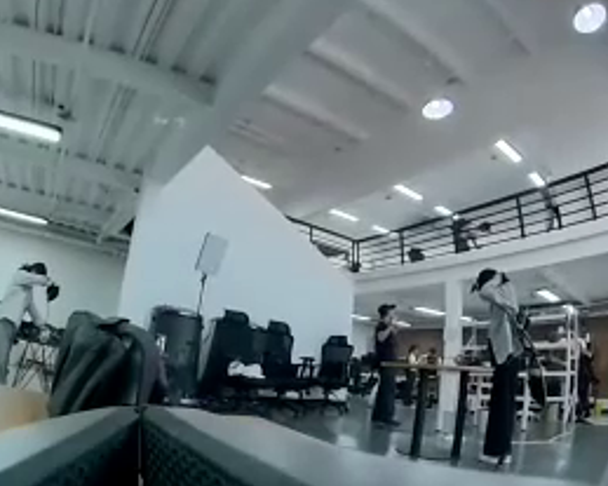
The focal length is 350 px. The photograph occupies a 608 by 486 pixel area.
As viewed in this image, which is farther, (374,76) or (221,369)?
(221,369)

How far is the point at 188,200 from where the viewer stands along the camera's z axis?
4.01 metres

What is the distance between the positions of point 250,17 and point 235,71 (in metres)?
0.40

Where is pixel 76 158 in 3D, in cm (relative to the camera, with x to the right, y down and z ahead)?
(-262.7, -105.9, 356.2)

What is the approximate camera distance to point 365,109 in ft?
12.01

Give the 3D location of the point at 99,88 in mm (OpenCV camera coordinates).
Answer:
(-1630, -1372, 2525)

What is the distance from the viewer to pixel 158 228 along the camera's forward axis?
3.70 meters

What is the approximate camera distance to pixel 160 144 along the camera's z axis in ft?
11.41

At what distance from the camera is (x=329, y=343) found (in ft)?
16.85

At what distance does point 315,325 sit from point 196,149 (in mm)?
3029

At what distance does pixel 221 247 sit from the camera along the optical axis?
11.850 ft

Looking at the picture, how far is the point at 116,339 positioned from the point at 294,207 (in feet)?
15.42

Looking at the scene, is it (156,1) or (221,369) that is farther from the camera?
(221,369)

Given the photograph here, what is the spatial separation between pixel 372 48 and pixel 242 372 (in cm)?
327.1

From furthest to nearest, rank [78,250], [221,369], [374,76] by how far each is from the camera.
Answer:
[78,250], [221,369], [374,76]

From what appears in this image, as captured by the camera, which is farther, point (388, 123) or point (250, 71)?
point (388, 123)

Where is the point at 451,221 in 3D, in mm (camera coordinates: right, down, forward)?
(2344, -319, 6003)

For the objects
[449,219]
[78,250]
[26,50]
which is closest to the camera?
[26,50]

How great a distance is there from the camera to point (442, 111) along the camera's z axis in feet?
12.08

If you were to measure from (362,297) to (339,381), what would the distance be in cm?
161.6

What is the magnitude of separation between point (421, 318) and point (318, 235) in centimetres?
216.0

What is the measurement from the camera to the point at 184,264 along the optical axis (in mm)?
3855

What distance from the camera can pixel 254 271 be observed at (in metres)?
4.52
